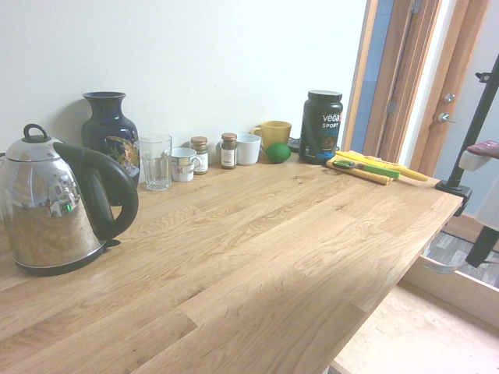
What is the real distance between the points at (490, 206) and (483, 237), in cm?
11.0
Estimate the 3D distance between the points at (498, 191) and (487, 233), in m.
0.115
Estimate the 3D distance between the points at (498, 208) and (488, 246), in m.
0.120
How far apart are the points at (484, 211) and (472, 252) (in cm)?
13.1
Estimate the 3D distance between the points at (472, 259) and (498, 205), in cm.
15.1
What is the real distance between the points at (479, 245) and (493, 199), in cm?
12.8
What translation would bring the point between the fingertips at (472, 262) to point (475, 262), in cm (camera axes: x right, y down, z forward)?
-0.3, -0.3, -1.0
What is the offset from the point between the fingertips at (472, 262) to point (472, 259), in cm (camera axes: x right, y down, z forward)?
-0.6, -0.7, -0.8
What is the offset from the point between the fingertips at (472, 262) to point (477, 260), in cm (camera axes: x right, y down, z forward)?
-0.3, -0.7, -1.3
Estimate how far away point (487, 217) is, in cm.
36.0
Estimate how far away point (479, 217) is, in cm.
36.7
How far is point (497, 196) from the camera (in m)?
0.351
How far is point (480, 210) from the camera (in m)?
0.364
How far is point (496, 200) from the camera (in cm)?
35.2
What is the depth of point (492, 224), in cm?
35.8
